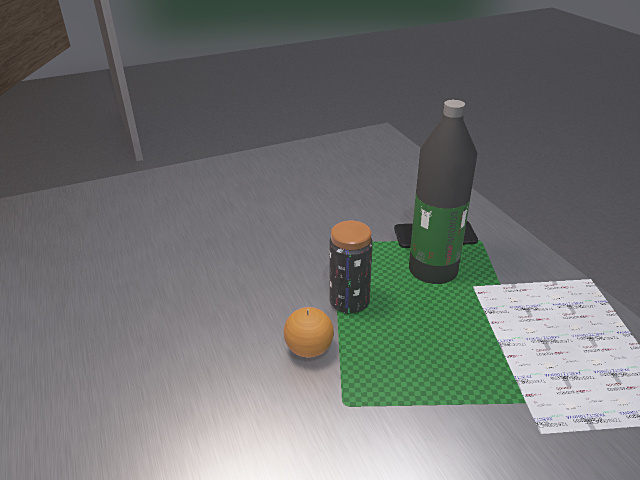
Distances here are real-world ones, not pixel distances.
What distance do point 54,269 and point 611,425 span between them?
0.934 m

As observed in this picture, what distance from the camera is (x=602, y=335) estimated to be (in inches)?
34.51

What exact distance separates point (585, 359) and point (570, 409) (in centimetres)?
10.4

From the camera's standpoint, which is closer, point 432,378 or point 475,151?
point 432,378

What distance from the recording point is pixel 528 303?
3.080 ft

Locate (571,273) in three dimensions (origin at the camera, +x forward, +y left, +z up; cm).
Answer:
(100.2, -44.5, -5.9)

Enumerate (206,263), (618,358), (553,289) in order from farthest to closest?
(206,263)
(553,289)
(618,358)

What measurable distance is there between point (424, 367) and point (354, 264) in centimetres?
18.3

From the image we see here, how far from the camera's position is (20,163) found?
342.8 centimetres

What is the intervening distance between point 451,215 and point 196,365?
1.499ft

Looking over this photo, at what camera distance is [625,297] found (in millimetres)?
2363

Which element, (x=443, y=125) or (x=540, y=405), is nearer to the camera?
(x=540, y=405)

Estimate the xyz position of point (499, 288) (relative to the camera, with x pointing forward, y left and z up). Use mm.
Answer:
(971, -308, -83)

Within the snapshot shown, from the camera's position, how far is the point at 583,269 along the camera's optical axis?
2518 mm

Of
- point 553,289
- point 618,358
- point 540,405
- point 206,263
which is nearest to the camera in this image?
point 540,405

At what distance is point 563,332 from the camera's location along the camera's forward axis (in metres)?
0.883

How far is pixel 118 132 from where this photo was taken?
3.771 m

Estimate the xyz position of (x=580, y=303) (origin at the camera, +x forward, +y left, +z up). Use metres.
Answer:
(0.937, -0.431, -0.105)

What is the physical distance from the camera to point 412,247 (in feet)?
3.218

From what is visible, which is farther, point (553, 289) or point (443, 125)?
point (553, 289)

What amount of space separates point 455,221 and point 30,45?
4901mm

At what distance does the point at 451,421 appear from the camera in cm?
75.3

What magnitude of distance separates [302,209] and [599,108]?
139.50 inches
